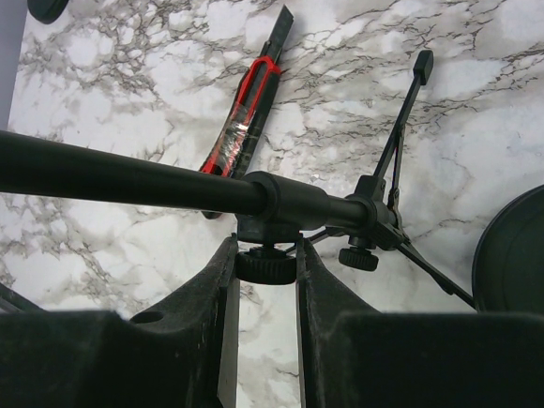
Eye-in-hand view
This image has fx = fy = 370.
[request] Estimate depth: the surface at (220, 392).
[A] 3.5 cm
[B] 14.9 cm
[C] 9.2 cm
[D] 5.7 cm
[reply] [C] 9.2 cm
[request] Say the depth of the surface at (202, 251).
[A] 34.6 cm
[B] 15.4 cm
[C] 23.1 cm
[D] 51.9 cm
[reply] [A] 34.6 cm
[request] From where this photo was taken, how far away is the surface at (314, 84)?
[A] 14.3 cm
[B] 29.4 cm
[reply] [B] 29.4 cm
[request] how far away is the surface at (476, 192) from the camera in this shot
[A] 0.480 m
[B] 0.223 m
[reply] [B] 0.223 m
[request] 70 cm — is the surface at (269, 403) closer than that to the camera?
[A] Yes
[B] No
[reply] [A] Yes
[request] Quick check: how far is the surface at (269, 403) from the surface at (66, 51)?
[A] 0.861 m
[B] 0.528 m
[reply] [B] 0.528 m
